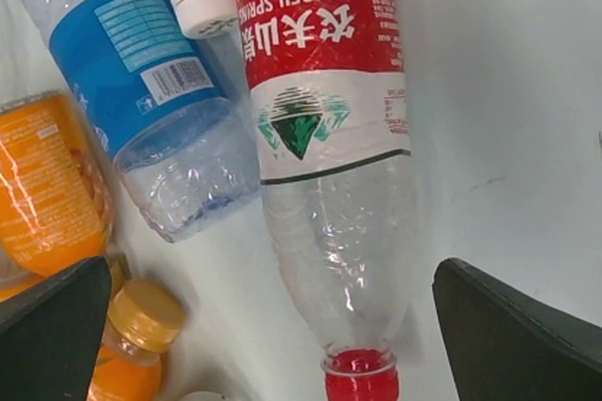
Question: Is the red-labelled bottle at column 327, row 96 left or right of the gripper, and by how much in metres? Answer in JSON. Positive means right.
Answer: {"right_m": 0.020}

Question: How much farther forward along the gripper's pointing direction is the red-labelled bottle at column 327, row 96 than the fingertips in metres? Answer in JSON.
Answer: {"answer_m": 0.075}

